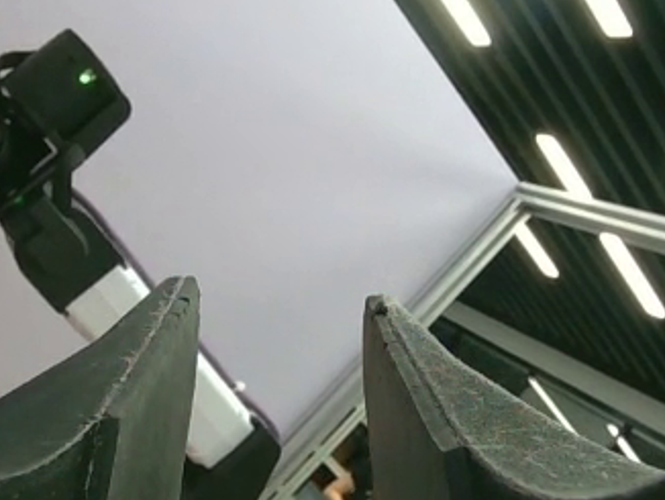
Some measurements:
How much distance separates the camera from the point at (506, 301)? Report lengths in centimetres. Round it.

524 centimetres

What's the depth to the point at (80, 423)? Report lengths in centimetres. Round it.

8 centimetres

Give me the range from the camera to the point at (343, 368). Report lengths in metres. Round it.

1.04 metres

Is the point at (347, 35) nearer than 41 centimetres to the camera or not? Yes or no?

No

